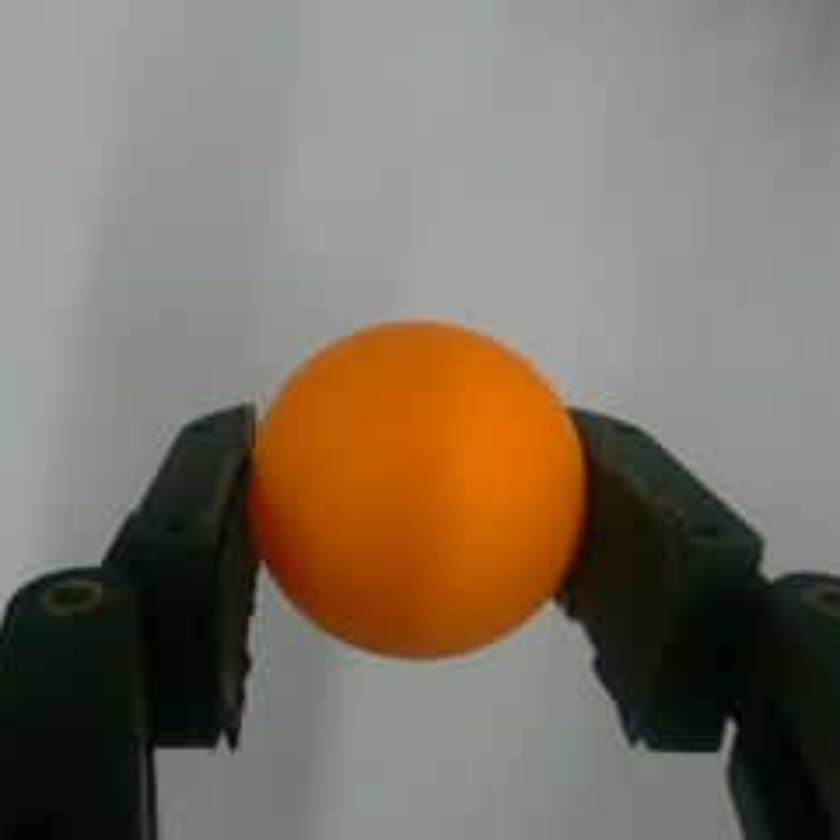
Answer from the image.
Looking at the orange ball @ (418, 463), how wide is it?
I'd put it at 1.4 inches.

